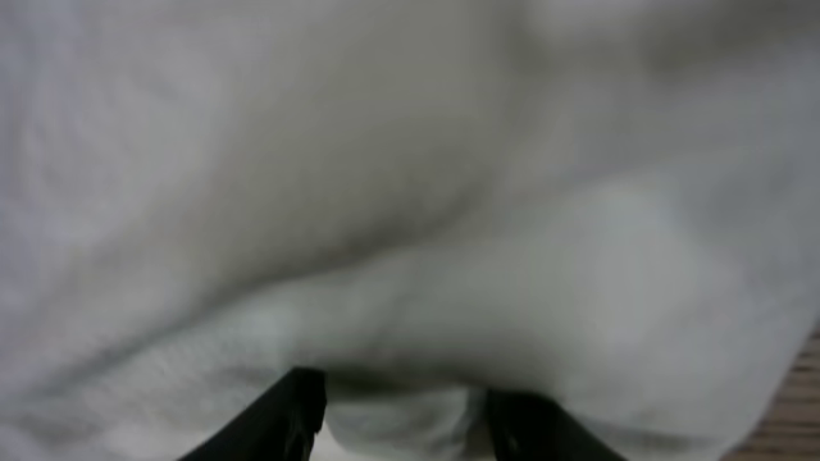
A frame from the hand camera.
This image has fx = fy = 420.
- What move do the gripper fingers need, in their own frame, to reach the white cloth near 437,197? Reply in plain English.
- To get to the white cloth near 437,197: 1cm right, 4cm up and 1cm forward.
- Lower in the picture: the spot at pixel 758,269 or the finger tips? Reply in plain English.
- In the picture, the finger tips appear lower than the spot at pixel 758,269.
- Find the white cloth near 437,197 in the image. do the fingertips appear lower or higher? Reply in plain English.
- The fingertips are lower in the image.
